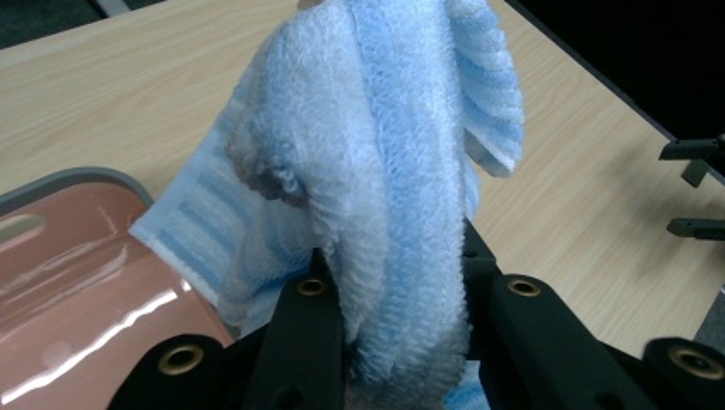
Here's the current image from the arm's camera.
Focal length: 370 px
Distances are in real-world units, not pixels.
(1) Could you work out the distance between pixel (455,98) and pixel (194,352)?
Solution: 6.5 centimetres
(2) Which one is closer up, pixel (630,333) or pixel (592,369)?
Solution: pixel (592,369)
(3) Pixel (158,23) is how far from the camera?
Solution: 38.2 centimetres
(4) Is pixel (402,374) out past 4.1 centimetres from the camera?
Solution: yes
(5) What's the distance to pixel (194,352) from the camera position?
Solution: 6.1 centimetres
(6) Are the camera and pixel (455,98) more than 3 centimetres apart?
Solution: yes
